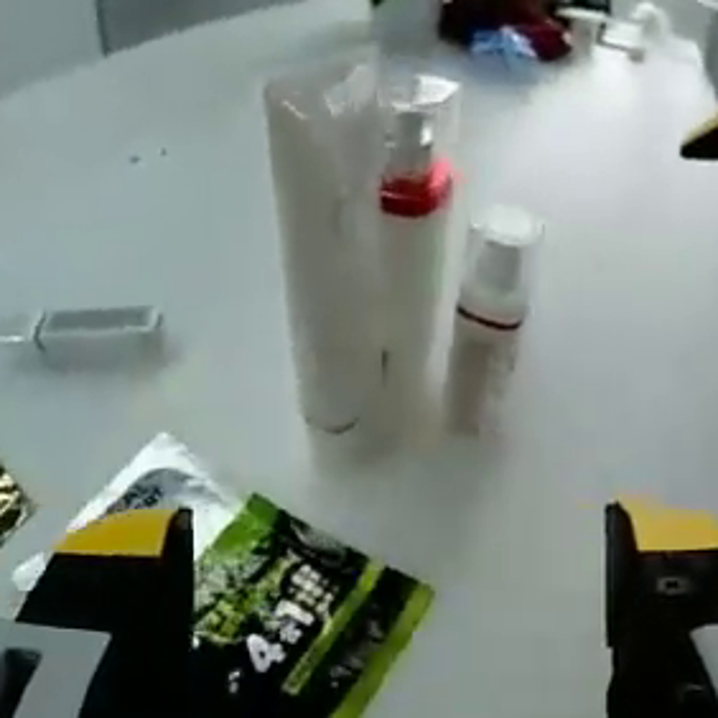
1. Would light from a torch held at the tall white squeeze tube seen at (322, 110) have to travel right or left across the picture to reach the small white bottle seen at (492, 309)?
right
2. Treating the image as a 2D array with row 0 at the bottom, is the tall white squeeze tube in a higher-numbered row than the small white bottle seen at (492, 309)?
yes
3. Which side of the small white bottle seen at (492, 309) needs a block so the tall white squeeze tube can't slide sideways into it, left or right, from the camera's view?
left
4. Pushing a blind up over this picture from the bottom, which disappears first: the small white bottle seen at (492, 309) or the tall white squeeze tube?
the small white bottle
